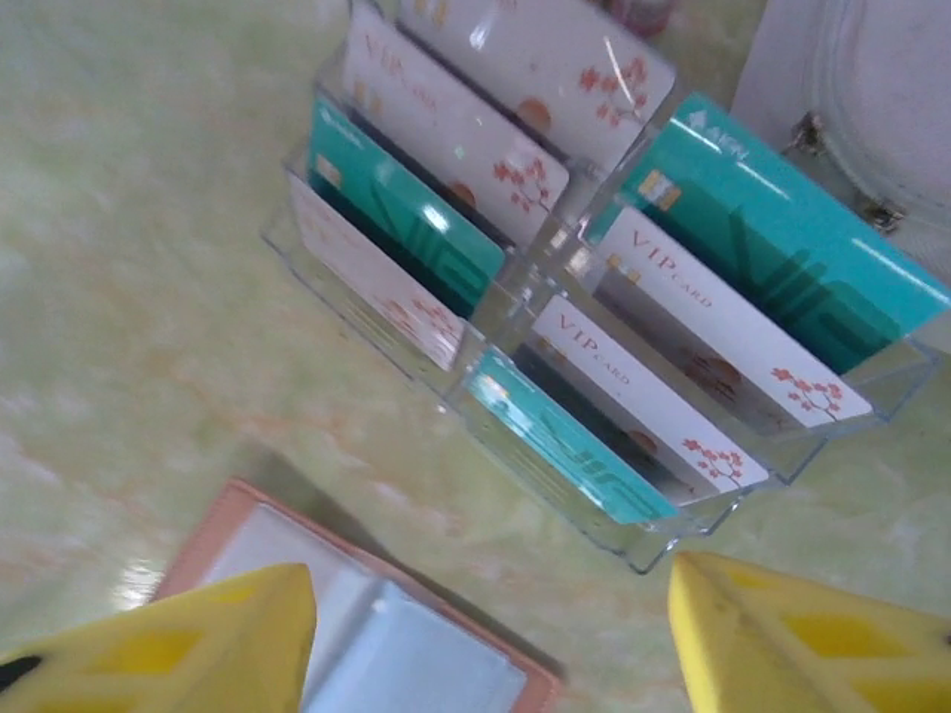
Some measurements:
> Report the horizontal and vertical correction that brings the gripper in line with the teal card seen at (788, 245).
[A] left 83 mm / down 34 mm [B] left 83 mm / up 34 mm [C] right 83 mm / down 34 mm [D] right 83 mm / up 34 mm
D
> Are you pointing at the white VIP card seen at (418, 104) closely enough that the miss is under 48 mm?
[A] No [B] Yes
A
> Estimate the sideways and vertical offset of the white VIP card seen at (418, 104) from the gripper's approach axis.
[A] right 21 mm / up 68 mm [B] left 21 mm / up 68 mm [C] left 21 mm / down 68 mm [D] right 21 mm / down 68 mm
B
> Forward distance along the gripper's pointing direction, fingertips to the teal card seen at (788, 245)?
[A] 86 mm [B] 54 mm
A
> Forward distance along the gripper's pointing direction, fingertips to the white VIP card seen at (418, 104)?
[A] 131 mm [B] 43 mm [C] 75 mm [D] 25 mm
A
